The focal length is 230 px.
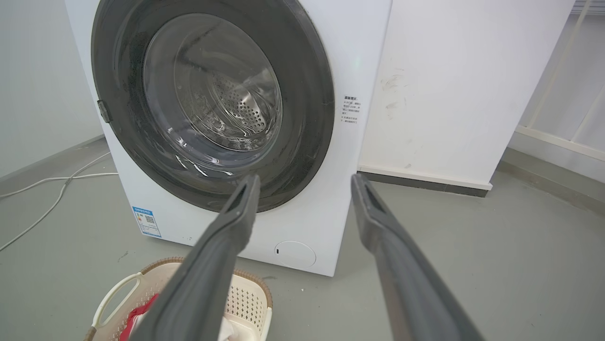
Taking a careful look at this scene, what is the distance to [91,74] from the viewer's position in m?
0.477

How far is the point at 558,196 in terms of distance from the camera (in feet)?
3.619

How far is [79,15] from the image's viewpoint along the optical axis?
0.428m

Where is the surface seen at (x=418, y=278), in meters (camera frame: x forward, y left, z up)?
(0.063, -0.032, -0.030)

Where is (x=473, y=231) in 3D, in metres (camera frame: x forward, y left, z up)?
(0.876, -0.664, -0.243)

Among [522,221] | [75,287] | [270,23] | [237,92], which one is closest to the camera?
[270,23]

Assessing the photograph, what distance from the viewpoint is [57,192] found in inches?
37.04

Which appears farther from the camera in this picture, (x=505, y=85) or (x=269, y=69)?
(x=505, y=85)

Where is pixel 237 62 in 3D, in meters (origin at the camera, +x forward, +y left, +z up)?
(0.452, 0.121, 0.205)

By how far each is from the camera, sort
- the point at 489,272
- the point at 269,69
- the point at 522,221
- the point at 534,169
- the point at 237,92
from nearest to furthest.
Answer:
the point at 269,69 → the point at 237,92 → the point at 489,272 → the point at 522,221 → the point at 534,169

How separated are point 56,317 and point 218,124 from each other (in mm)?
615

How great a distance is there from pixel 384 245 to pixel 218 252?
0.177 ft

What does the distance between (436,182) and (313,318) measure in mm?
830

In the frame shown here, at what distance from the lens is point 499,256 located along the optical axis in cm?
77.6

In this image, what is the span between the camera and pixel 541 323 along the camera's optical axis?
581mm

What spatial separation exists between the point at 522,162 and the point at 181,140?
1.686 m

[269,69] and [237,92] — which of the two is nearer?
[269,69]

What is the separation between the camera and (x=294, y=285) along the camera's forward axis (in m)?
0.654

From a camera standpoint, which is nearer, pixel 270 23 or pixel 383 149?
pixel 270 23

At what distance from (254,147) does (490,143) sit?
994mm

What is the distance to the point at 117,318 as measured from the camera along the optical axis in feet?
1.433

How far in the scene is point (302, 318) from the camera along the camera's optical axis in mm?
581

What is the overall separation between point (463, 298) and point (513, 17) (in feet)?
2.989
